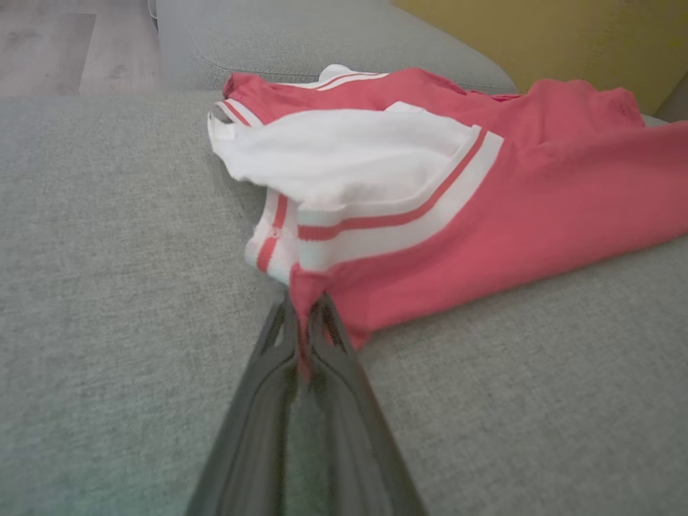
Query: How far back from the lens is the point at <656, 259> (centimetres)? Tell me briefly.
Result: The distance between the lens and the point at <656, 259> is 18.4 cm.
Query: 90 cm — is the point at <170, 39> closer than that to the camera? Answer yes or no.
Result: Yes.
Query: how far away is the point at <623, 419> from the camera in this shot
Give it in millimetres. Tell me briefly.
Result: In this image, the depth of the point at <623, 419> is roughly 115 mm.
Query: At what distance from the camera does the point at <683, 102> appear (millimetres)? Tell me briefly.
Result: The point at <683, 102> appears at a camera distance of 735 mm.
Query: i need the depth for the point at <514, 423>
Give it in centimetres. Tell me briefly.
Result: The point at <514, 423> sits 10.4 cm from the camera.
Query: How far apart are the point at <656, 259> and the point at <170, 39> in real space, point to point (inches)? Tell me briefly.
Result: From the point at <656, 259> to the point at <170, 39> it is 27.7 in.
